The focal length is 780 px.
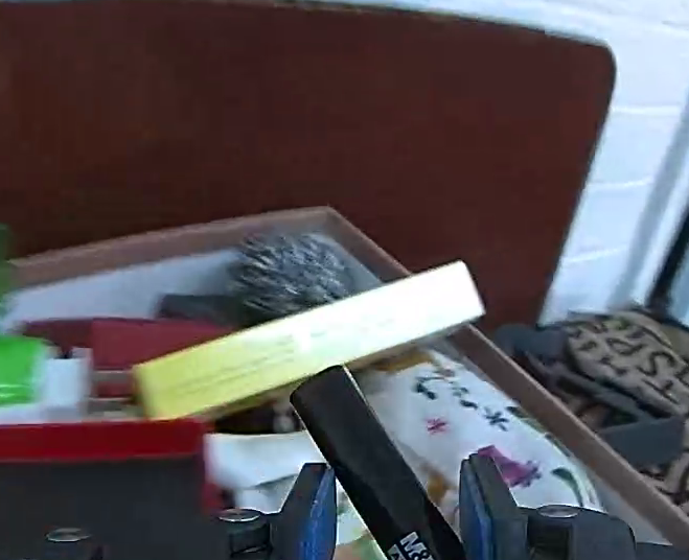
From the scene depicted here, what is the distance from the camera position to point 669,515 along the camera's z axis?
0.916 ft

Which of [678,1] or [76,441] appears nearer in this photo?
[76,441]

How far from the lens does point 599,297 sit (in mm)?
775

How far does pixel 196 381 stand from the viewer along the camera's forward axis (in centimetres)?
24.3

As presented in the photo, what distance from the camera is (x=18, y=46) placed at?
0.971 feet

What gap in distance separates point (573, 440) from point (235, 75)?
0.743ft

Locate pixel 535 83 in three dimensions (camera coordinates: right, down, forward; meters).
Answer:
(0.121, -0.127, 0.480)

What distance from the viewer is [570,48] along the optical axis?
0.482 meters

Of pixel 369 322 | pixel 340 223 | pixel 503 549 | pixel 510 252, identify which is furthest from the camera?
pixel 510 252

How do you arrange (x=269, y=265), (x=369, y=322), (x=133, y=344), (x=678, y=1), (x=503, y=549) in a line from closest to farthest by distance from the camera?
(x=503, y=549) < (x=369, y=322) < (x=133, y=344) < (x=269, y=265) < (x=678, y=1)

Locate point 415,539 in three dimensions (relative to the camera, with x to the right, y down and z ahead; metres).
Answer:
(0.013, 0.049, 0.143)

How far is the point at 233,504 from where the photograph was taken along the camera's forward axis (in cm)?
26.7

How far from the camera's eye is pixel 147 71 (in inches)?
13.26

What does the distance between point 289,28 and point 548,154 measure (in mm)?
231

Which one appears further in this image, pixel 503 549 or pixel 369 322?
pixel 369 322

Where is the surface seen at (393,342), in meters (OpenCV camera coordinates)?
(0.017, 0.021, 0.263)

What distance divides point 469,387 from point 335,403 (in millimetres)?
148

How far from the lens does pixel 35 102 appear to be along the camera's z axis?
12.29 inches

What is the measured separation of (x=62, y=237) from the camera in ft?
1.155

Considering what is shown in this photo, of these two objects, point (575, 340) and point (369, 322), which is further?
point (575, 340)

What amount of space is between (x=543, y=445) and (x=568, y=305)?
0.483 metres

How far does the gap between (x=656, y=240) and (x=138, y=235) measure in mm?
573

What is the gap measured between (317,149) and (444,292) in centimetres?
16.5
